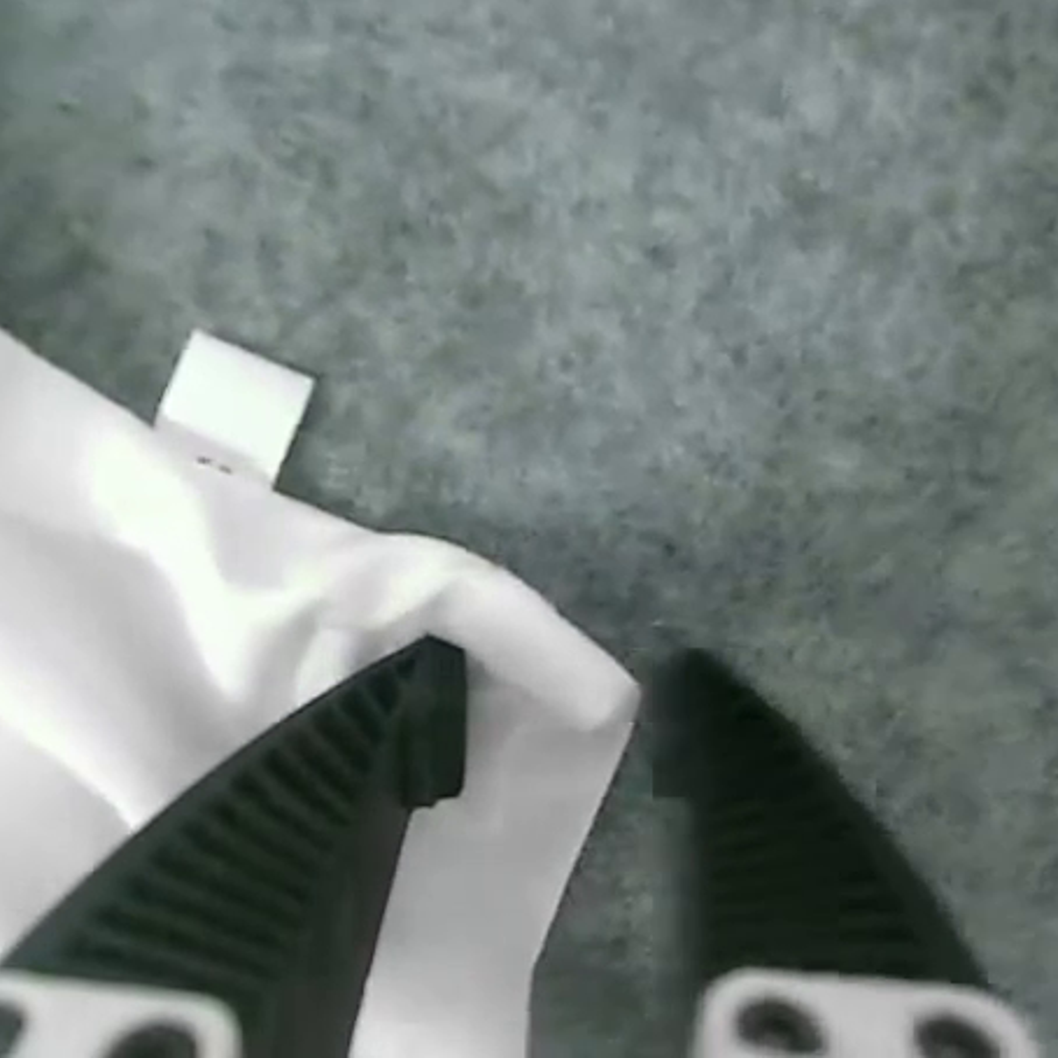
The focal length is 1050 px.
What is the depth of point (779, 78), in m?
0.11
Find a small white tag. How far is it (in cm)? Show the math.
Location: (236, 408)
Edge pixels: (167, 383), (294, 435)
Apparent size = sqrt((294 - 167)^2 + (435 - 383)^2) = 137 px
Physical size ≈ 1.4 cm
Depth = focal length * physical size / apparent size = 1050 * 1.4 / 137 = 10.7 cm
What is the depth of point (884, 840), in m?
0.09
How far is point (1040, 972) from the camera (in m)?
0.14
